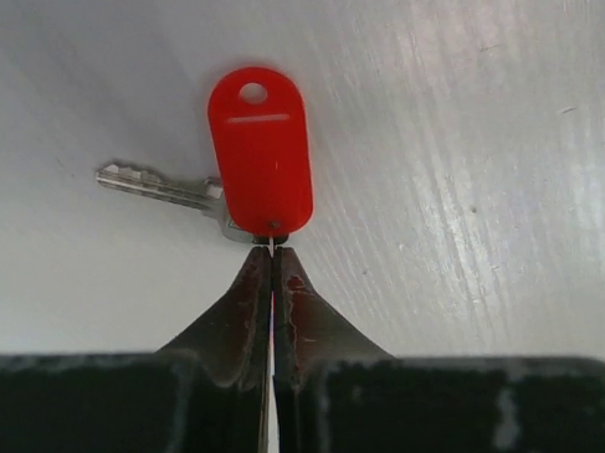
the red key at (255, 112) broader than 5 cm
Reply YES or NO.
NO

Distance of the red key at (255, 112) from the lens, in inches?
4.7

